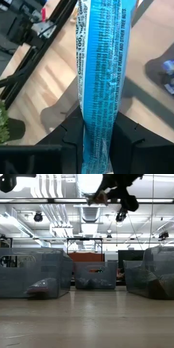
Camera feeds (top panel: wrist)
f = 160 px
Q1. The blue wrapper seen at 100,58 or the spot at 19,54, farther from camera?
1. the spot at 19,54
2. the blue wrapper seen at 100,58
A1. 1

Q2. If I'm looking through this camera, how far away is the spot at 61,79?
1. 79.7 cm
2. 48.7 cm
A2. 2

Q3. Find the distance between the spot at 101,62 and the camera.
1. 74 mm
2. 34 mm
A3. 1

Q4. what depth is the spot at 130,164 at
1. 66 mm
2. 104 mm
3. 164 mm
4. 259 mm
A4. 1

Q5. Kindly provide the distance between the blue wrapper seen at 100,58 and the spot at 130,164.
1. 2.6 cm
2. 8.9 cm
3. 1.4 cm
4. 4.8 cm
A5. 4

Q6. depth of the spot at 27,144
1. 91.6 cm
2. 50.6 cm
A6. 2

